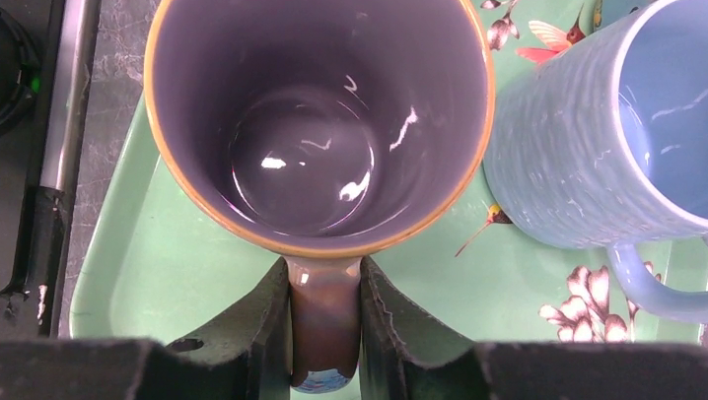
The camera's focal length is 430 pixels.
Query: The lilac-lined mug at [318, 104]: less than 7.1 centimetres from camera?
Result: no
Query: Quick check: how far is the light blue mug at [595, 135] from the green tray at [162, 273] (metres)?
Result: Looks like 0.193 metres.
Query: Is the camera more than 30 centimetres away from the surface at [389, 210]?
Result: no
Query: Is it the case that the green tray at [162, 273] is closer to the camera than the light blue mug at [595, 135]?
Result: no
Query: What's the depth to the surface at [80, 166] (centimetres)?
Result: About 20.1 centimetres from the camera.
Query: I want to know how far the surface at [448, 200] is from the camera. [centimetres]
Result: Somewhere near 10.6 centimetres.
